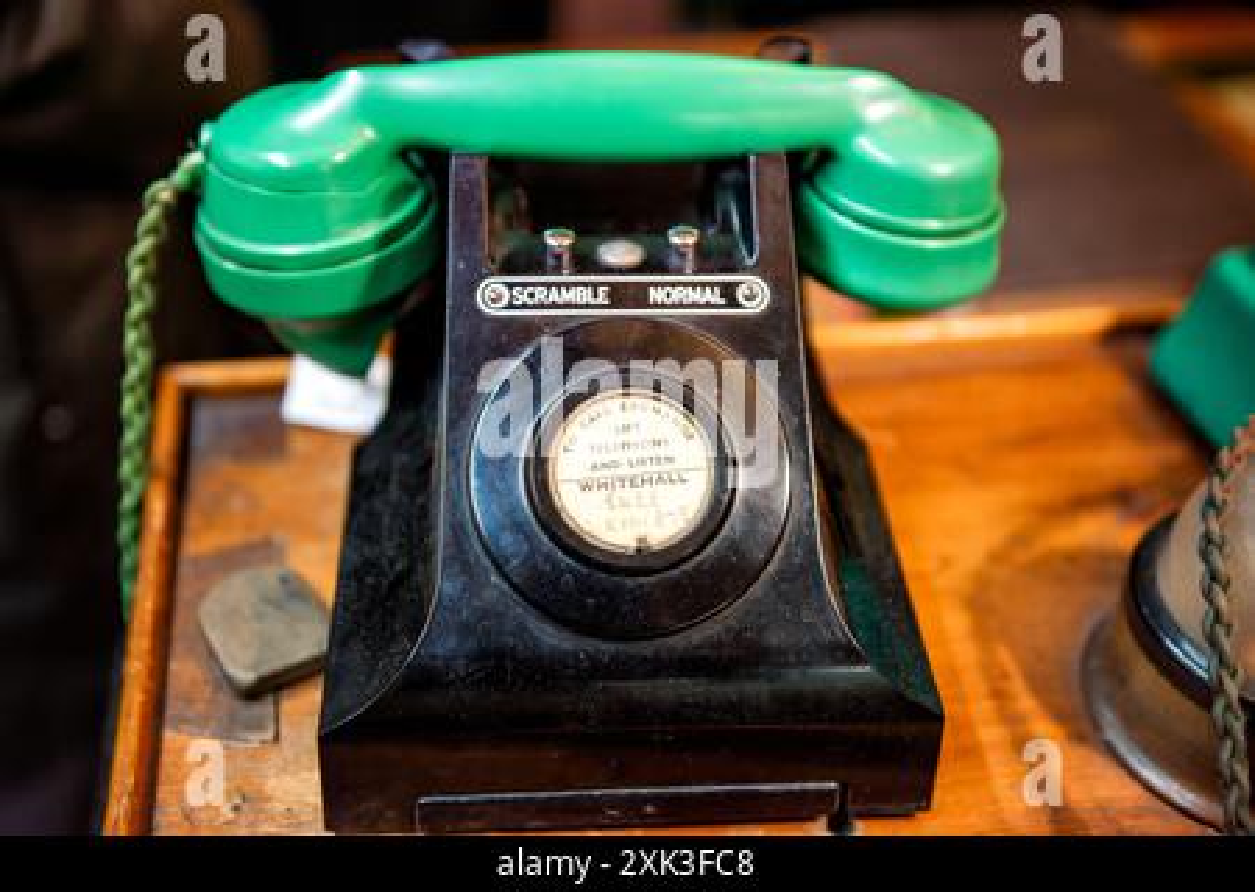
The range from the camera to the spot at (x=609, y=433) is 58.7 cm.
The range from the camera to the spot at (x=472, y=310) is 60.5 cm.
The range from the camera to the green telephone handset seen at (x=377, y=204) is 62.1 cm.
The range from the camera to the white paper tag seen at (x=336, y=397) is 72.8 cm.
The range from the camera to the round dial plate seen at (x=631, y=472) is 58.2 cm.
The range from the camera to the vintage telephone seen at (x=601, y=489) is 58.1 cm.
